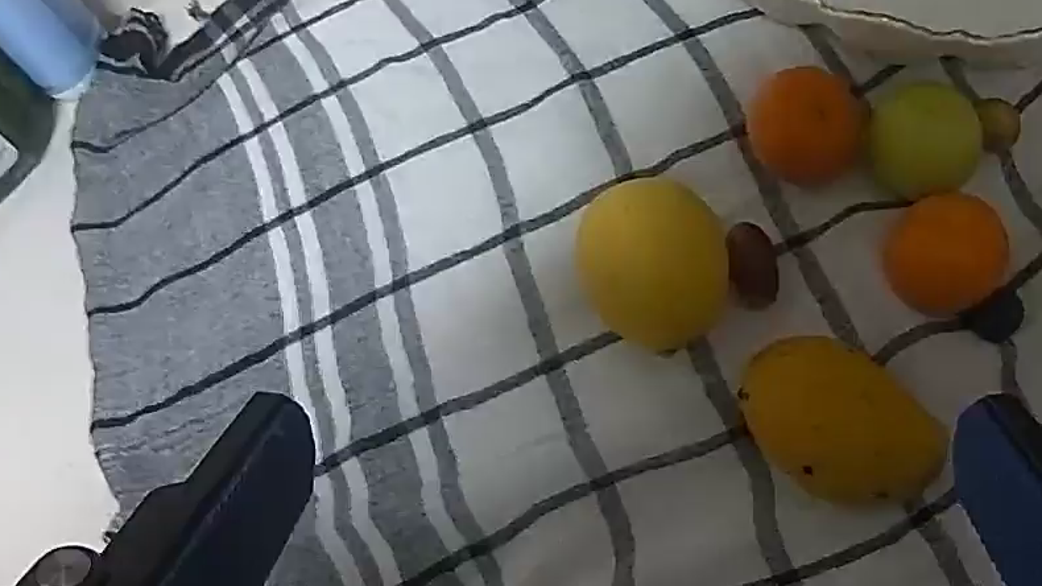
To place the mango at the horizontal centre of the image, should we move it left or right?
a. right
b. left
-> b.
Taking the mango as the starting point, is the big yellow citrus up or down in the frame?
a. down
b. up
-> b.
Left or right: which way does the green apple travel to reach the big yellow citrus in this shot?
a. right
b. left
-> b.
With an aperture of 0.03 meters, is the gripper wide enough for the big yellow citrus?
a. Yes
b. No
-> b.
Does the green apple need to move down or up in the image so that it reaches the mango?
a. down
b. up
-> a.
